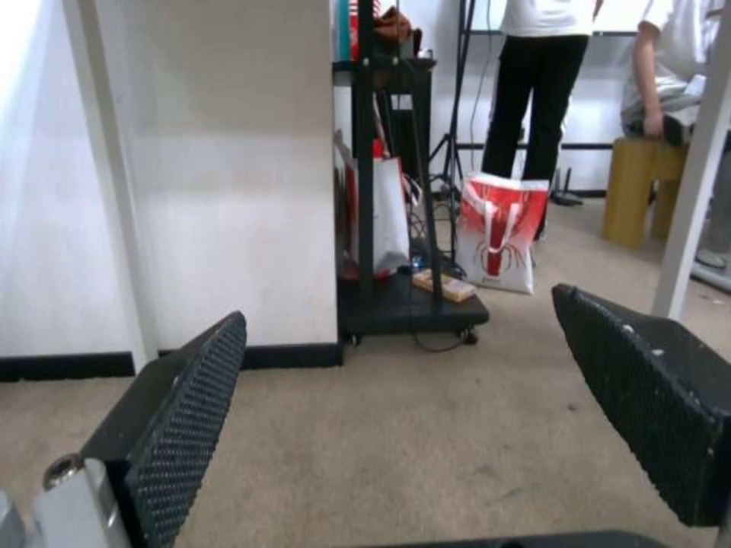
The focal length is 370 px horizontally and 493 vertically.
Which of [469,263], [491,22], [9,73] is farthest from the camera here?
[491,22]

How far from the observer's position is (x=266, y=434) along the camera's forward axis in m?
0.728

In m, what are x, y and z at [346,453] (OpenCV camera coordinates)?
(-0.042, 0.240, 0.690)

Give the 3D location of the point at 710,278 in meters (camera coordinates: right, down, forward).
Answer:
(1.290, -0.009, 1.407)

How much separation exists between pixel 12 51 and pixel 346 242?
2.651 ft

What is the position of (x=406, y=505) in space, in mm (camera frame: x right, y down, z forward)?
(58, 270, 595)

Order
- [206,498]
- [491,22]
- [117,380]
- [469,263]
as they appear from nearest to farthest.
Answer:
[206,498] < [117,380] < [469,263] < [491,22]

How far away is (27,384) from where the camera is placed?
85.5 cm

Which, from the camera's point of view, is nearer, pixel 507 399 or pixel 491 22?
pixel 507 399

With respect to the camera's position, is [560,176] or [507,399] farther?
[560,176]

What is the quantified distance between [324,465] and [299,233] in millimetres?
380

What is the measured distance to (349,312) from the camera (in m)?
0.998

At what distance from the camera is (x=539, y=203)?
4.079 ft

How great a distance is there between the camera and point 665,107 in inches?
65.76

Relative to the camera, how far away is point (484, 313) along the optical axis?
99.8cm

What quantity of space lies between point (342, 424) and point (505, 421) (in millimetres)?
333

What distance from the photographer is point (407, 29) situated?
905 millimetres

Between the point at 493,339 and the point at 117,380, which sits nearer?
the point at 117,380

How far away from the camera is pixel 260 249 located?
2.760 ft

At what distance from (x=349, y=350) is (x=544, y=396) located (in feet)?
1.547

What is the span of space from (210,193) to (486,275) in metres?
0.945

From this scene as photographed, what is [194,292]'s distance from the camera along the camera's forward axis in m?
0.852

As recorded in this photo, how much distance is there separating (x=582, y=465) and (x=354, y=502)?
0.411 m
